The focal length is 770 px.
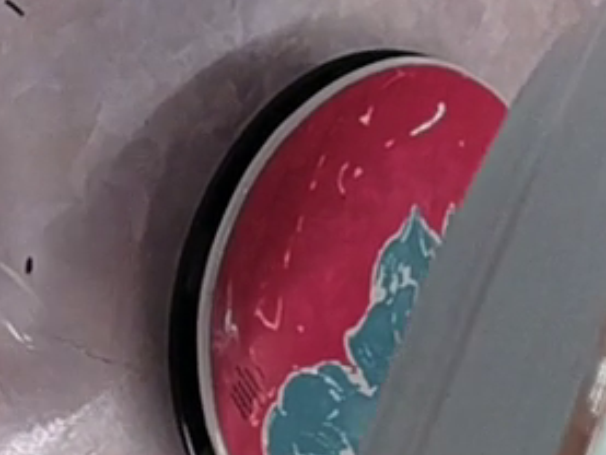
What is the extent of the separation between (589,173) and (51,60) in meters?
0.205

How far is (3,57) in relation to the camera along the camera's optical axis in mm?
234

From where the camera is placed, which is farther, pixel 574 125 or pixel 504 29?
pixel 504 29

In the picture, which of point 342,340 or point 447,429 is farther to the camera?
point 342,340

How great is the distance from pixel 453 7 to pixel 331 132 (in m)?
0.134

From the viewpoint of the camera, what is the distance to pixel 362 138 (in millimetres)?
293

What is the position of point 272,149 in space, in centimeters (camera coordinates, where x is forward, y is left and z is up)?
(25.7, 1.0, 2.6)

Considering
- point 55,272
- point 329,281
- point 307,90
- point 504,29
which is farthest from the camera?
point 504,29

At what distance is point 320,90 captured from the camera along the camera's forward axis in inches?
10.76

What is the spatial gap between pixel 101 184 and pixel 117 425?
8.5cm

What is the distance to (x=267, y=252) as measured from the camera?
267mm

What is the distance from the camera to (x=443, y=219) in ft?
1.109

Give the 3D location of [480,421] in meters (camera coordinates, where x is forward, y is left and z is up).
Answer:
(0.080, -0.019, -0.021)

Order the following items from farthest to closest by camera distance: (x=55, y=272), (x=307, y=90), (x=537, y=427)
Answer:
1. (x=307, y=90)
2. (x=55, y=272)
3. (x=537, y=427)

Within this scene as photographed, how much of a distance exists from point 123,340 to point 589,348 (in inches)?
8.57

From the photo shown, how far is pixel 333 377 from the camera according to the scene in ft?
0.999

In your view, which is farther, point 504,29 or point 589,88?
point 504,29

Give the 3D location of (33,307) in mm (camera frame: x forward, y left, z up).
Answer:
(246, 89, -27)

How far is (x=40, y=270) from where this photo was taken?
24.7cm

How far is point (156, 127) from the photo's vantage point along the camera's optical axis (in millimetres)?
272

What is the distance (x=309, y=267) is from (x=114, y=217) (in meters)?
0.074

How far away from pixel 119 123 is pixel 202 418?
0.339 ft

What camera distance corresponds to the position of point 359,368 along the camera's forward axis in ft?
1.029
